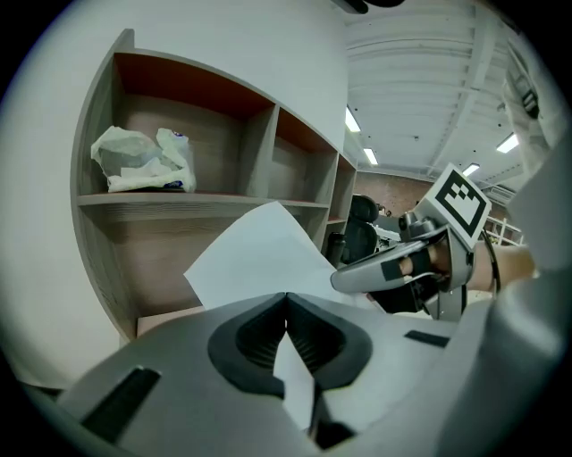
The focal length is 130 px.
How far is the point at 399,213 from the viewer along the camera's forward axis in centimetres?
380.0

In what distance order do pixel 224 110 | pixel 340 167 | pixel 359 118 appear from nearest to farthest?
pixel 224 110 → pixel 340 167 → pixel 359 118

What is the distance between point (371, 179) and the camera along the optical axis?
4246mm

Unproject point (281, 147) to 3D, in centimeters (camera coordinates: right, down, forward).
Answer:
(-1.3, -27.7, 42.1)

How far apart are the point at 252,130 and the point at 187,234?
29.8 cm

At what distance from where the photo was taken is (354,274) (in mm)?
124

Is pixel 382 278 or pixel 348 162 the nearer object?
pixel 382 278

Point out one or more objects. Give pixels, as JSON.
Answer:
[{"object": "crumpled bag", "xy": [143, 160]}]

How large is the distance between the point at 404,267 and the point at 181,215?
0.387 m

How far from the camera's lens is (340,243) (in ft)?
1.962

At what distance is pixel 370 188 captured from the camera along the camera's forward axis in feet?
14.113

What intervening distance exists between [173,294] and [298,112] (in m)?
0.740

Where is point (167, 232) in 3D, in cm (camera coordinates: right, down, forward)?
(-27.2, 1.0, 25.2)

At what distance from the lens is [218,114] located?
0.252 m

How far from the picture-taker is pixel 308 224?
1.843 ft

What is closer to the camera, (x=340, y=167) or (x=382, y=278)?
(x=382, y=278)

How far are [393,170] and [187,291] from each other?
224.48 inches

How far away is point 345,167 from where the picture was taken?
609 millimetres
